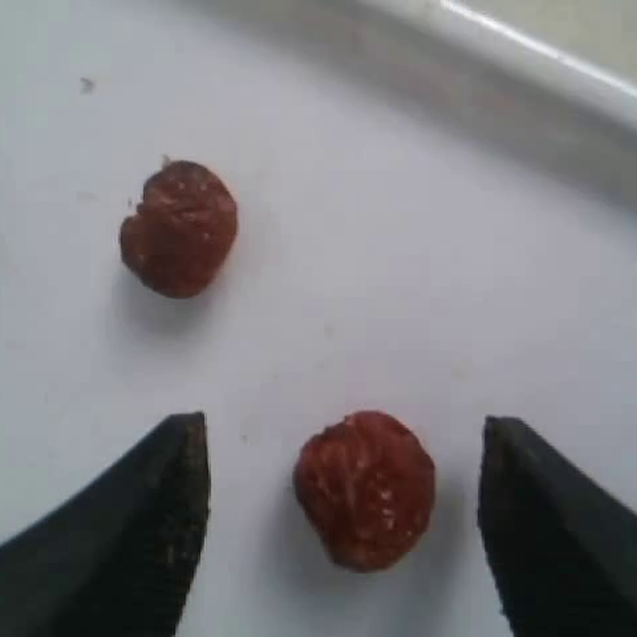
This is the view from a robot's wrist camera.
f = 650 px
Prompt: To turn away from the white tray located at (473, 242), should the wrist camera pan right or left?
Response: left

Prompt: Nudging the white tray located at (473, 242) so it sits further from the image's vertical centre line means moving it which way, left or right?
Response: right

